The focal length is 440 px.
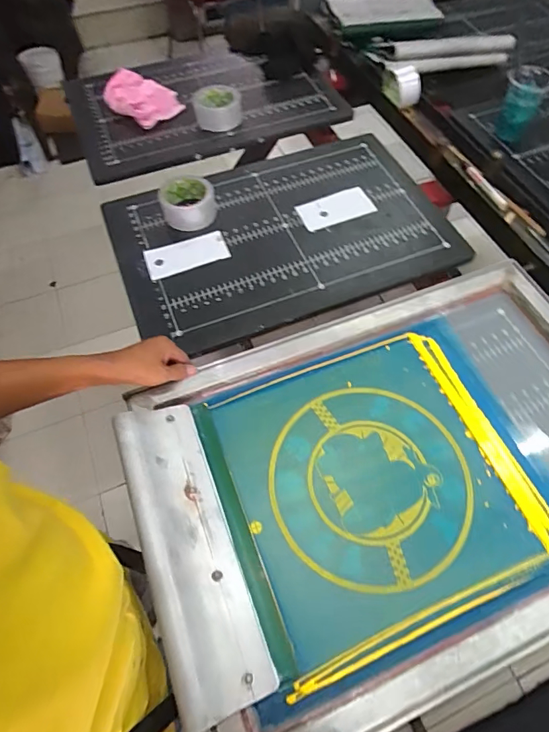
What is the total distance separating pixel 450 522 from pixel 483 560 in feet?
0.178

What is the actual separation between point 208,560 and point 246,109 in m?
0.984

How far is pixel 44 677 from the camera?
258 mm

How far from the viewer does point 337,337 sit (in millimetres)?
686

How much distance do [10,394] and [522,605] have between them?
0.635m

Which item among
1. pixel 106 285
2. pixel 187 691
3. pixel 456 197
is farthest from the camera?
pixel 106 285

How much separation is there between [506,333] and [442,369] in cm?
12.9

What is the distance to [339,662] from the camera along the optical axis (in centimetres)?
48.9

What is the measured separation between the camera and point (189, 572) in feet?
1.640

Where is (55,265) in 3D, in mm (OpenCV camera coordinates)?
(-1028, -474, 2114)

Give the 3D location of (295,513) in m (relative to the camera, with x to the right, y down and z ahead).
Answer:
(0.027, 0.189, 0.568)

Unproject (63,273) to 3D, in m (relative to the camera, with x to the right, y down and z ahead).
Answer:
(-0.970, -0.424, 2.070)

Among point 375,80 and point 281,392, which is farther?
point 375,80

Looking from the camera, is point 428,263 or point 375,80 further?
point 375,80

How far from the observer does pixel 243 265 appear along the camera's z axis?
0.796 m

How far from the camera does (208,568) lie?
20.04 inches

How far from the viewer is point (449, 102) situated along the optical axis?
3.652 ft

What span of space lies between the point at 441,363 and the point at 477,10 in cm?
133.4

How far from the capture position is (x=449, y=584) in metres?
0.521

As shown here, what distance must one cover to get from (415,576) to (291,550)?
0.499 feet

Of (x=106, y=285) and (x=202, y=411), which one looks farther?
(x=106, y=285)

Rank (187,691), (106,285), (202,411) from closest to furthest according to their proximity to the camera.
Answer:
(187,691)
(202,411)
(106,285)

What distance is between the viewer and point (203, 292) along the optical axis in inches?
30.29
